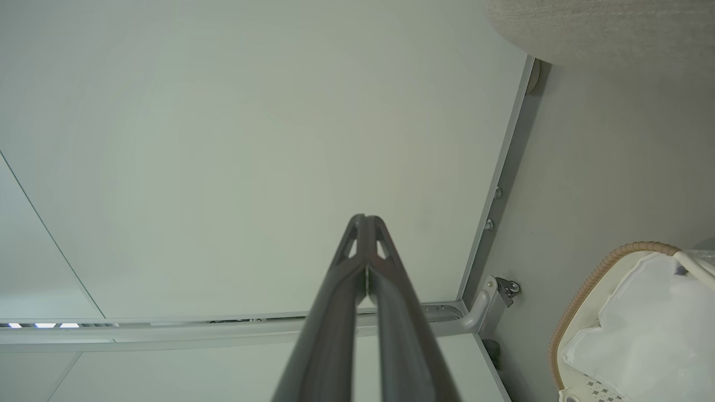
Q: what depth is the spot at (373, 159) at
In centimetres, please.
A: 66.7 cm.
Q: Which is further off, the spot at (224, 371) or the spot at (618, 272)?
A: The spot at (224, 371).
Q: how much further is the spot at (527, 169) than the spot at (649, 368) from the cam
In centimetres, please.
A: 33.6 cm.
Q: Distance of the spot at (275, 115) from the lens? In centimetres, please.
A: 60.0 cm.
